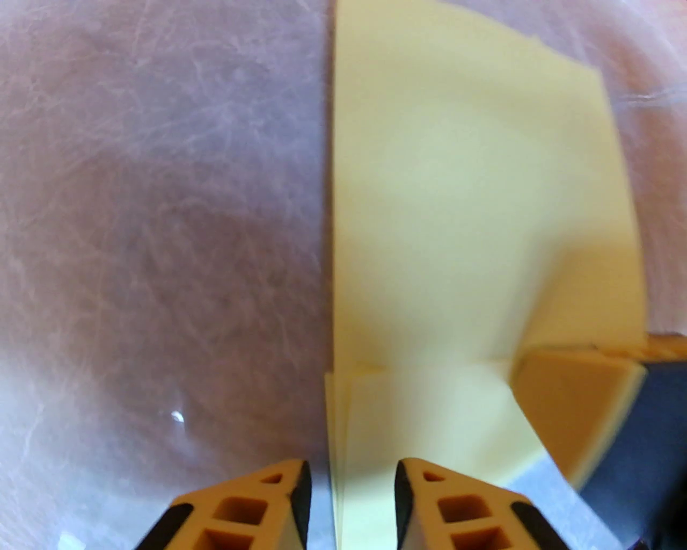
camera depth of pixel [188, 434]	86 mm.
distance camera to pixel [437, 296]	93 mm.
pixel [582, 418] depth	67 mm.
pixel [264, 360] distance from viewpoint	87 mm.
